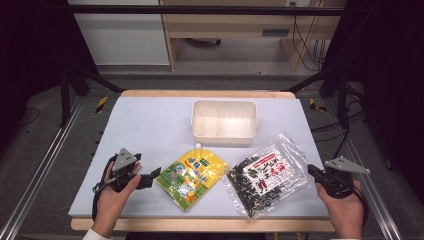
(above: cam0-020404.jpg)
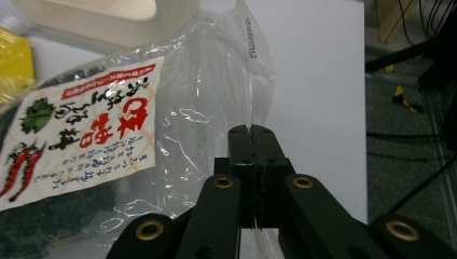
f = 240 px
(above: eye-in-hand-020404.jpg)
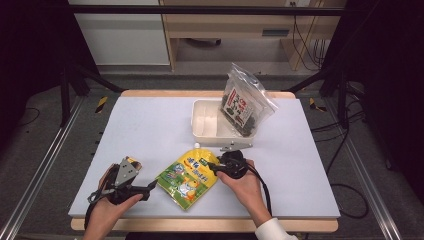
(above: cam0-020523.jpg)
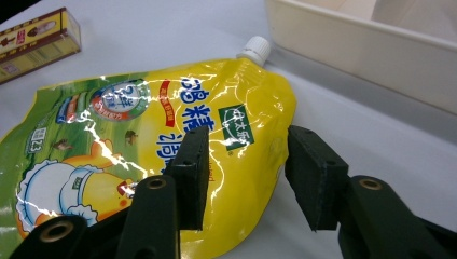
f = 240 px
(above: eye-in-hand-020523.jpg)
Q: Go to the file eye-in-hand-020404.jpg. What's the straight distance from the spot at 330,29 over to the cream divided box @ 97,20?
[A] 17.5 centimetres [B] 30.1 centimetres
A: B
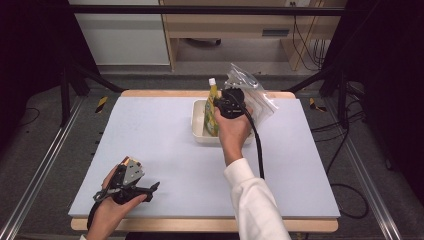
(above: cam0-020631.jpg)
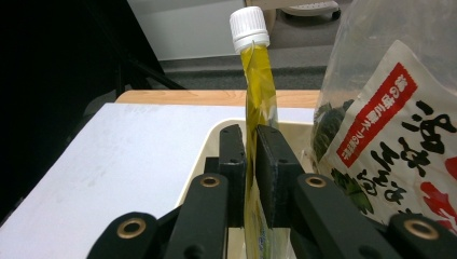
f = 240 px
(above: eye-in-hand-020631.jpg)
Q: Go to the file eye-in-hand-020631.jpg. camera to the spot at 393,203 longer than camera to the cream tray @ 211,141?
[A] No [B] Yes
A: A
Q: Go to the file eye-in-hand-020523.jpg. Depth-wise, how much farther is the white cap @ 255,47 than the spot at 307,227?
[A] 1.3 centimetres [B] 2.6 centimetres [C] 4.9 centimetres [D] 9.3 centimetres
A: C
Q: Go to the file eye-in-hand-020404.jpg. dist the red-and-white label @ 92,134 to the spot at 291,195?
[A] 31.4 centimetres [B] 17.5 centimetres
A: B
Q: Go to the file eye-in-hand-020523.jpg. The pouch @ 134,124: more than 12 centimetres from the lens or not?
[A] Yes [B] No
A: A
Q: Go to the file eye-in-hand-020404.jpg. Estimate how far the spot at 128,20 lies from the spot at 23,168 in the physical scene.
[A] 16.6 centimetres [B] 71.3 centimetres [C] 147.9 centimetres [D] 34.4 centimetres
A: A
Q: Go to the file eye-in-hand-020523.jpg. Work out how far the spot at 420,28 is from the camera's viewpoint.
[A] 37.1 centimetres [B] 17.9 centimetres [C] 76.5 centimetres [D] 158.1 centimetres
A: B
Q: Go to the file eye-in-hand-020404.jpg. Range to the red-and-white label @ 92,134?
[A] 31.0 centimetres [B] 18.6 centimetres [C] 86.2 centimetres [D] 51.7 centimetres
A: B
